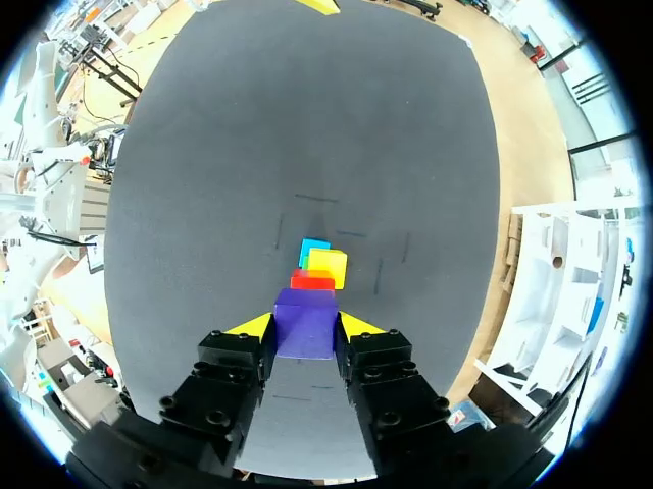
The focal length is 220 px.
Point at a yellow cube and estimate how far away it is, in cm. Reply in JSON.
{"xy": [332, 260], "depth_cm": 17.3}
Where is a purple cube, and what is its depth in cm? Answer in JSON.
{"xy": [304, 313], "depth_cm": 9.5}
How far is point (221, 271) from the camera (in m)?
0.261
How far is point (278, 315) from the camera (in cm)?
9.6
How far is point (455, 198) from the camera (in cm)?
25.8
